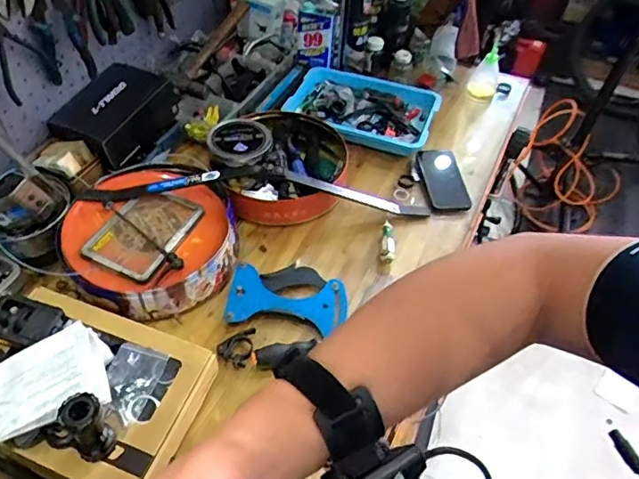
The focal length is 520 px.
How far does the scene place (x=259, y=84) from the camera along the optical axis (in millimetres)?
1207

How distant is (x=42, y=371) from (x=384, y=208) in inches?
25.53

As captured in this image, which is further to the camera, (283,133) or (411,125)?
(411,125)

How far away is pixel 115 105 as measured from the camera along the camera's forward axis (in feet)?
3.21

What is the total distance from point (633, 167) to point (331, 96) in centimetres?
195.8

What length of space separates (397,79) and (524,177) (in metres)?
1.27

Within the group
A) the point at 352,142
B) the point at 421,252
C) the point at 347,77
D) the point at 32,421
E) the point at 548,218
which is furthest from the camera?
the point at 548,218

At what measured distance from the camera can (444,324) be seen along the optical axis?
0.31m

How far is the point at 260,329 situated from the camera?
835 mm

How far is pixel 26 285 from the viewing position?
2.822 feet

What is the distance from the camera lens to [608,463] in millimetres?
1315

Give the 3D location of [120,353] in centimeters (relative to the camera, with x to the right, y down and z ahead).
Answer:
(-28.2, 16.3, 72.0)

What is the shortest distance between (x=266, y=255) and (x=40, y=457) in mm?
483

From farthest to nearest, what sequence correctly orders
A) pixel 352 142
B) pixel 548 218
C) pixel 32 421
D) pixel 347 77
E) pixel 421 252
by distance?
pixel 548 218, pixel 347 77, pixel 352 142, pixel 421 252, pixel 32 421

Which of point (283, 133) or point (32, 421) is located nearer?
point (32, 421)

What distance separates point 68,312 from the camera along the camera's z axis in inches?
29.87

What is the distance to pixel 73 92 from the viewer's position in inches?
38.11

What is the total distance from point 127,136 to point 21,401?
56.4 centimetres

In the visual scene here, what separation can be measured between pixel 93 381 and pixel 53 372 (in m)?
0.05

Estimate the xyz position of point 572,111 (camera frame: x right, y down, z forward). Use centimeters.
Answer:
(103.2, -52.4, 220.8)

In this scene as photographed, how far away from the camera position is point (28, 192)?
828 mm

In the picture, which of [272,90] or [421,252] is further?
[272,90]

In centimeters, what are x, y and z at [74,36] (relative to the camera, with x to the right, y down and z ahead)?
(-43.1, -35.7, 88.5)
